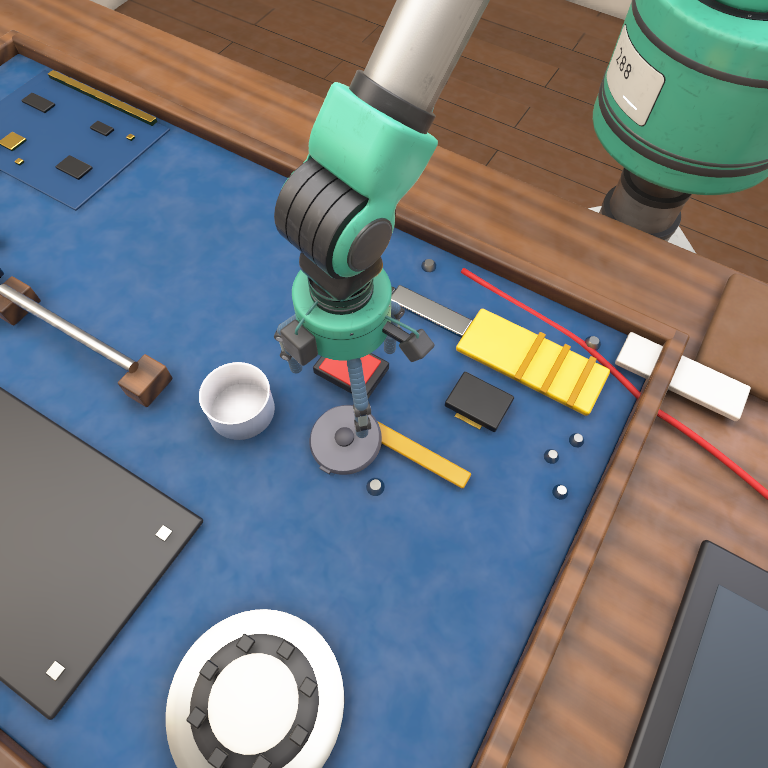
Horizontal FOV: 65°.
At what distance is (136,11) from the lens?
101.23 inches

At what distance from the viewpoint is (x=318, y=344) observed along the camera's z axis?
0.61 metres

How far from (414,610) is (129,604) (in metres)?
0.34

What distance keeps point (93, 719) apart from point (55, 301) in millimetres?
590

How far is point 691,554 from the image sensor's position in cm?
76.8

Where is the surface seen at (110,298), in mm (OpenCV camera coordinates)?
(-421, -132, 935)

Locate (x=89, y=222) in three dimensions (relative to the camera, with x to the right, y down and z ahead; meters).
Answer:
(-0.489, -0.268, 1.008)

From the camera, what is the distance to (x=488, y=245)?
963 mm

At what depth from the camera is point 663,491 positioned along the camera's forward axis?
0.81 m

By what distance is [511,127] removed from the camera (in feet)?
7.41

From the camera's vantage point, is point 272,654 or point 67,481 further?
point 67,481

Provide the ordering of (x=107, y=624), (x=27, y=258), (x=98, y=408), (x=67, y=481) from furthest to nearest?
(x=27, y=258)
(x=98, y=408)
(x=67, y=481)
(x=107, y=624)

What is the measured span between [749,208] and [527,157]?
0.77 m

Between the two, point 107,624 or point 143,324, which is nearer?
point 107,624

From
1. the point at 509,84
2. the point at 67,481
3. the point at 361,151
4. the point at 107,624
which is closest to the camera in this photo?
the point at 361,151

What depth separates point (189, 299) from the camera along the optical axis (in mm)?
936

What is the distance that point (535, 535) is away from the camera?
768 millimetres

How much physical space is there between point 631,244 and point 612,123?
21.8 cm

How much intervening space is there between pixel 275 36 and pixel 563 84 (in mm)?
1185

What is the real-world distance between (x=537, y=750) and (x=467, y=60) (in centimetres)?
247.2

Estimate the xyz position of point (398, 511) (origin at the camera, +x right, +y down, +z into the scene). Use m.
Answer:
(0.019, 0.164, 0.780)

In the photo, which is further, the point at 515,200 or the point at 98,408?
the point at 515,200

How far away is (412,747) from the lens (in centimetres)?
65.5
